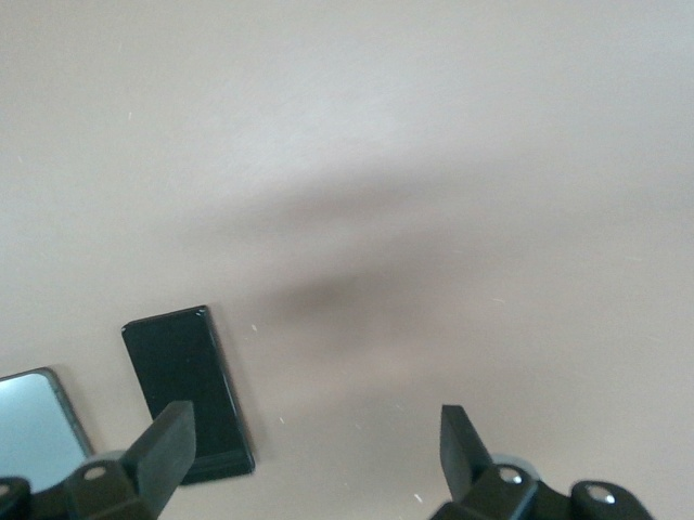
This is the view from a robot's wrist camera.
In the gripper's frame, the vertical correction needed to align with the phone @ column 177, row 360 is 4 cm down.
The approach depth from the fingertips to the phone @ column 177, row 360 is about 19 cm.
